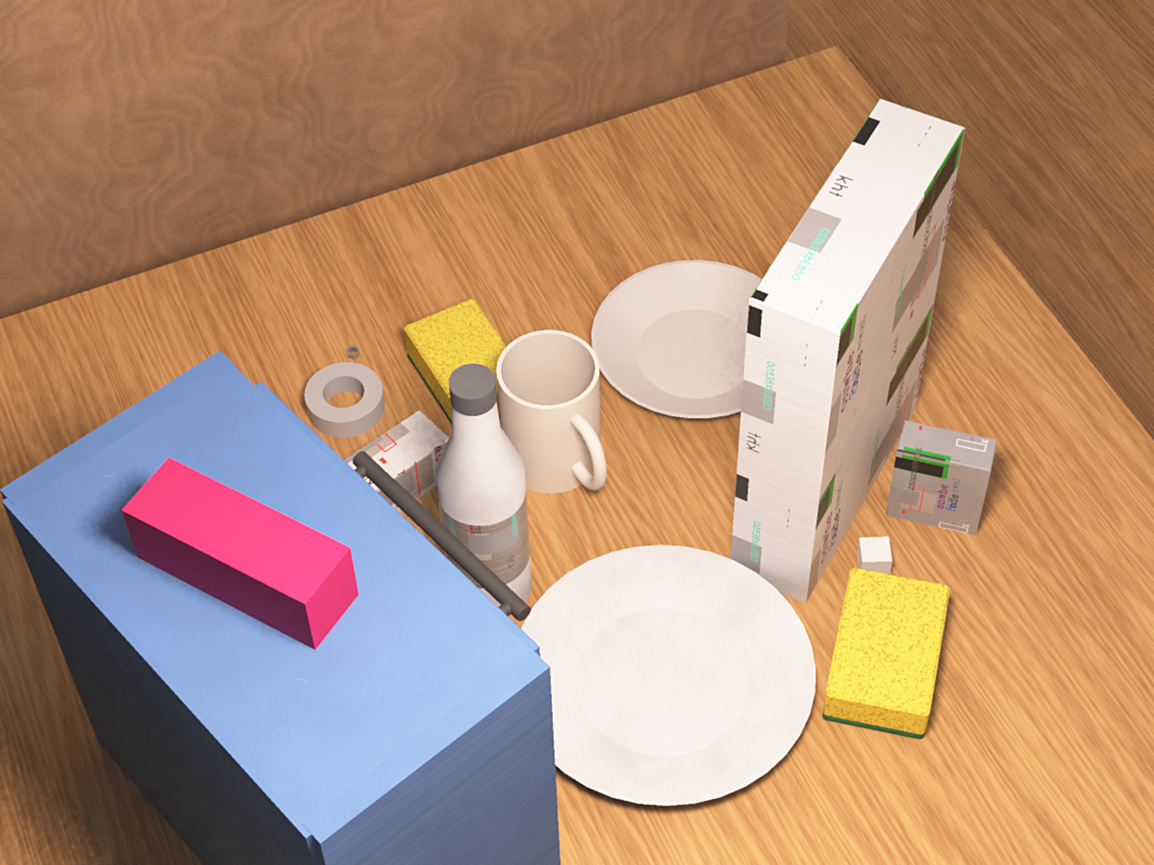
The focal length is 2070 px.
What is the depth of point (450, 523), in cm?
140.0
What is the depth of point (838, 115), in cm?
179.3
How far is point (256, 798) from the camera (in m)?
1.106
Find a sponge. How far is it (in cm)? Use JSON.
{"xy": [887, 654], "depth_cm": 141.4}
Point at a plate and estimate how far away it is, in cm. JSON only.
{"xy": [677, 337], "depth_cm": 163.4}
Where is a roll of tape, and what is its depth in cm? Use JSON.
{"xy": [349, 416], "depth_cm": 157.1}
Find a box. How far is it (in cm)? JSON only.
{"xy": [840, 345], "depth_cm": 126.3}
